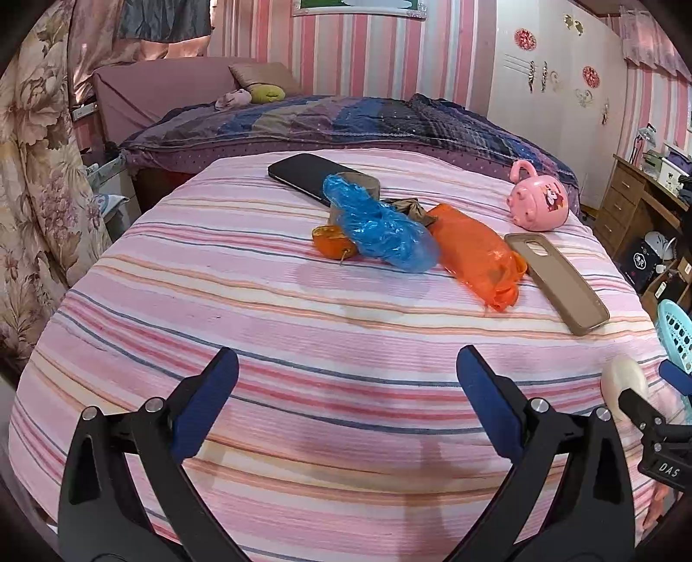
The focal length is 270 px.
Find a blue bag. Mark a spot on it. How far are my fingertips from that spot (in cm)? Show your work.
Where the fingertips would meet: pixel (345, 345), depth ≈ 13.1 cm
Blue bag: pixel (380, 229), depth ≈ 18.6 cm
Ahead = object depth − fingertip depth = 18.6 − 13.1 = 5.5 cm
Right of the fingertips ≈ 2.5 cm
Down from the fingertips ≈ -6.7 cm
Distance = √(ahead² + right² + down²) = √(5.5² + 2.5² + (-6.7)²) = 9.0 cm
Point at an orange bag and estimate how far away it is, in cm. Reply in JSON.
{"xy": [471, 254], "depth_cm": 21.5}
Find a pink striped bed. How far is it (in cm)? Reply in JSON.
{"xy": [259, 312], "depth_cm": 18.0}
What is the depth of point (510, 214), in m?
0.319
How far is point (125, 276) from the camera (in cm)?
19.3
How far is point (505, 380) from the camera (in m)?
0.076
